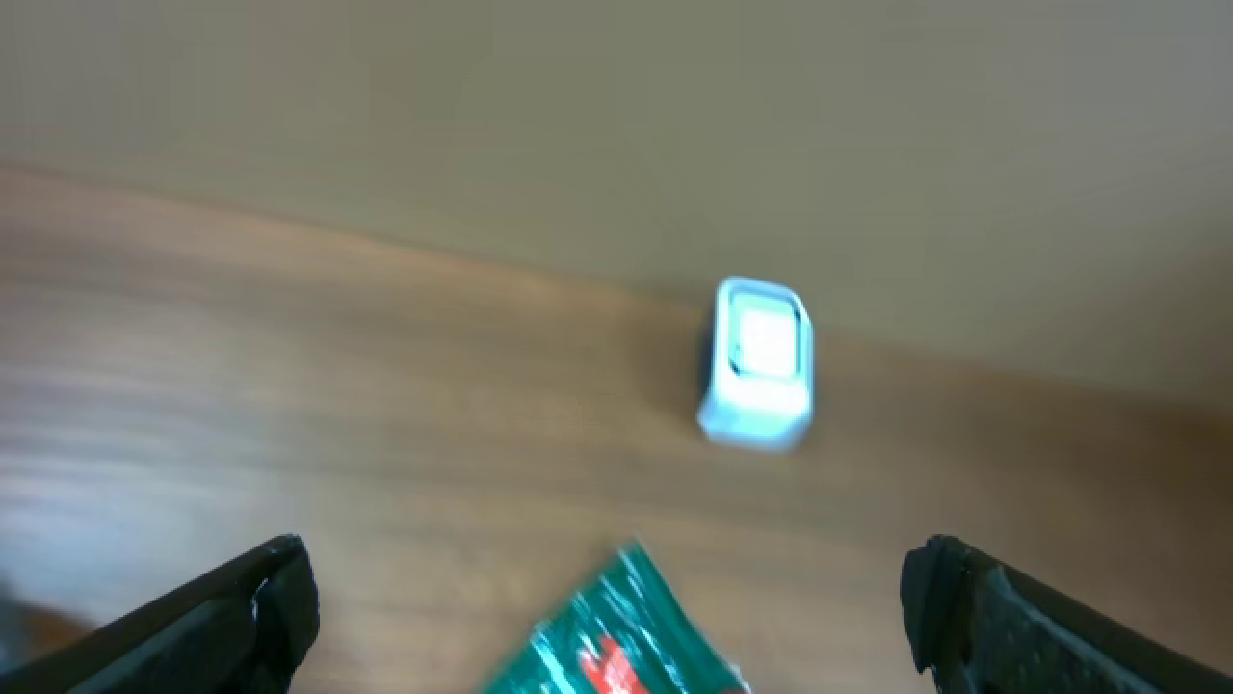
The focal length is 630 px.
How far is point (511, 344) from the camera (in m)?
0.58
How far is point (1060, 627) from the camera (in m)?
0.07
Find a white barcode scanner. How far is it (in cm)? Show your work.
Position in the image: (756, 413)
Endpoints: (753, 447), (762, 282)
Size in pixels = √((762 − 753)² + (447 − 282)²) = 165 px
Real size ≈ 15.2 cm
Depth = focal length × real size ÷ size in pixels = 630 × 15.2 ÷ 165 = 58.0 cm
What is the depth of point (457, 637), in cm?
42.1
